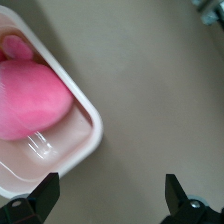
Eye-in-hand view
[request] Compute the depth of the toy @ (22,100) in camera coordinates. Measure in centimetres. Digits only.
[reply] 32.4
[request] How far do I shift left or right to line up with the toy @ (22,100) (centimetres)?
[reply] left 17.5
[request] I'm the arm. In my wrist camera, how far is the toy @ (22,100) above or below where I'm pointing (centimetres)?
[reply] up 6.3
